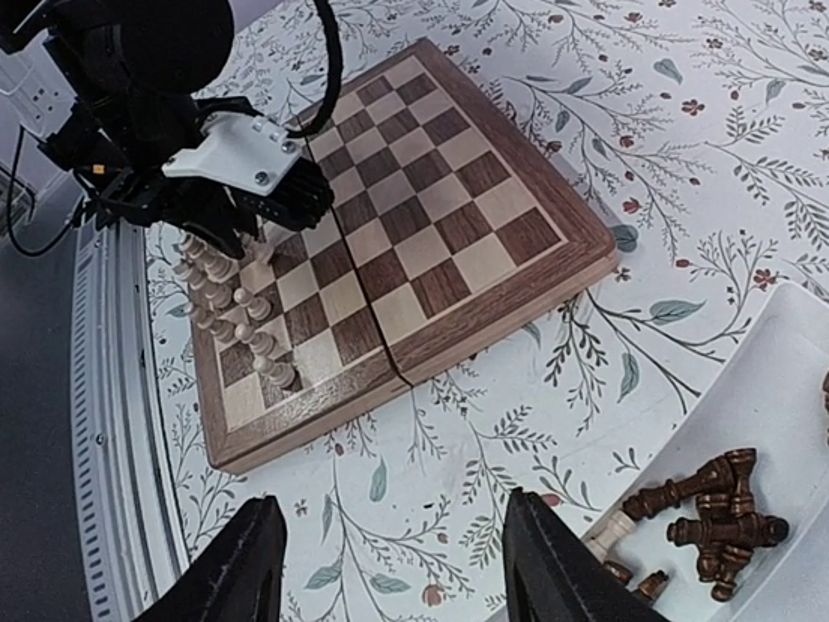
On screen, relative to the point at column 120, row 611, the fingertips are higher.
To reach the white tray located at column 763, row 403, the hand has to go right.
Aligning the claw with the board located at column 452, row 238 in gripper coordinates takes 4.2cm to the right and 3.5cm down.
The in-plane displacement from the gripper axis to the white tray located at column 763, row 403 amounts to 19.1cm to the right and 6.6cm down.
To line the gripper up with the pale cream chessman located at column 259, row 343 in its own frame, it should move 8.2cm to the left and 10.2cm down.
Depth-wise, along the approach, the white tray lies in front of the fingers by 9.0cm.
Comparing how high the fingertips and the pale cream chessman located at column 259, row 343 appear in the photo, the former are lower.
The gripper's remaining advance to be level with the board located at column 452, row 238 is 22.8cm.
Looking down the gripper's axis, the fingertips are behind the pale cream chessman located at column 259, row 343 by 21.1cm.
